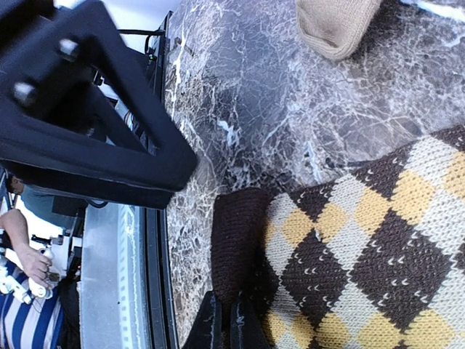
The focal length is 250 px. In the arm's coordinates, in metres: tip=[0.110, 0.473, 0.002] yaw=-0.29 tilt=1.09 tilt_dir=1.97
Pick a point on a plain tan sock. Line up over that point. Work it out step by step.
Plain tan sock: at (333, 25)
Going straight down, the gripper lands at: (249, 297)
Offset right in the picture ≈ 0.064 m
Offset up in the picture ≈ 0.096 m
Picture right, in the arm's axes = (cos(yaw), sin(yaw)) = (cos(-0.29), sin(-0.29)) = (0.958, -0.286)
Picture up, in the arm's axes = (-sin(yaw), cos(yaw)) = (0.286, 0.958)
Move = offset right × picture right + offset up × picture up = 0.064 × (0.958, -0.286) + 0.096 × (0.286, 0.958) = (0.089, 0.074) m
Target = tip + move = (0.110, 0.473) + (0.089, 0.074) = (0.199, 0.547) m
Length of the move = √(0.089² + 0.074²) = 0.116 m
Lined up before the move (within 0.02 m)? 0.116 ≥ 0.02, so no
